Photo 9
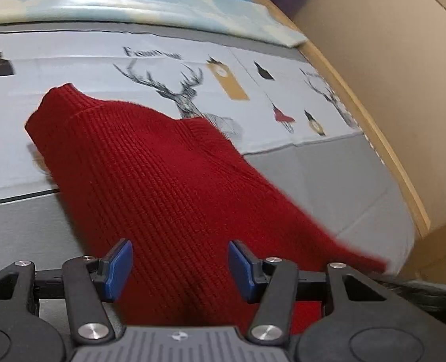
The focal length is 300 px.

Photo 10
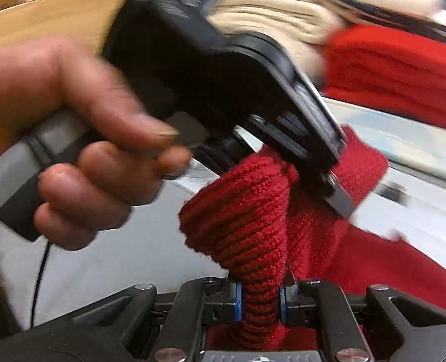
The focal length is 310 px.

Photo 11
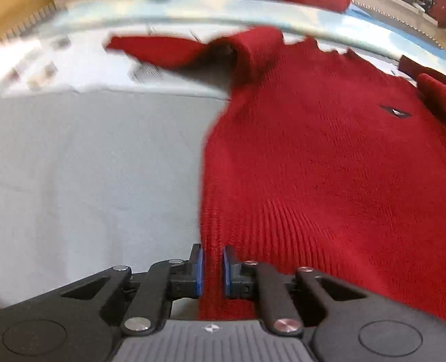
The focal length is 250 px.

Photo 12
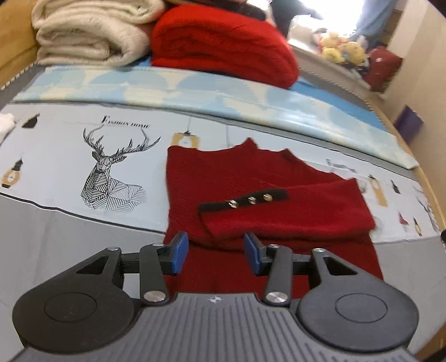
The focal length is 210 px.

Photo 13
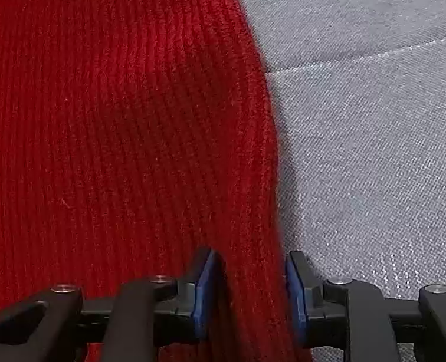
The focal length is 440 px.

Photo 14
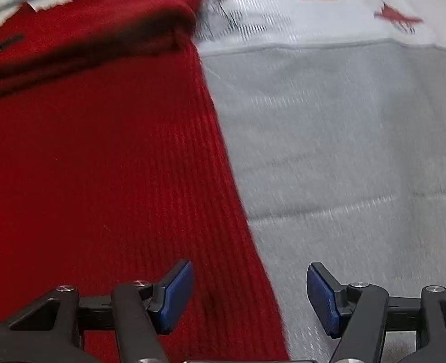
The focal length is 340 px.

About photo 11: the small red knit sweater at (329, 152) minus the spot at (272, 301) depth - 226 mm
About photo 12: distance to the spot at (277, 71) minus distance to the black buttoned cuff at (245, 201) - 322 mm
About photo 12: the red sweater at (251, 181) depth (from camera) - 403 mm
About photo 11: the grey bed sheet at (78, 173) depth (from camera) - 271 mm
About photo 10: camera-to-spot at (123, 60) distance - 134 mm
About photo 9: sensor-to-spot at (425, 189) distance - 1005 mm
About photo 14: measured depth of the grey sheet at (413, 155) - 246 mm
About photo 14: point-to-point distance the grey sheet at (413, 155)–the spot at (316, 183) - 90 mm
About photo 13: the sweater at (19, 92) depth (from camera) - 212 mm
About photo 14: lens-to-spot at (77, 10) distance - 425 mm
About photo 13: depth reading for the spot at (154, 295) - 95 mm
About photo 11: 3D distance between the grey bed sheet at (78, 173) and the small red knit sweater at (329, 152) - 309 mm
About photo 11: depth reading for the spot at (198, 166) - 288 mm
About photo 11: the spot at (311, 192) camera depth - 257 mm
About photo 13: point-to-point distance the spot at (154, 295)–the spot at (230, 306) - 51 mm
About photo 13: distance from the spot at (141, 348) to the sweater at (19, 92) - 185 mm
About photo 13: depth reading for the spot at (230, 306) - 140 mm
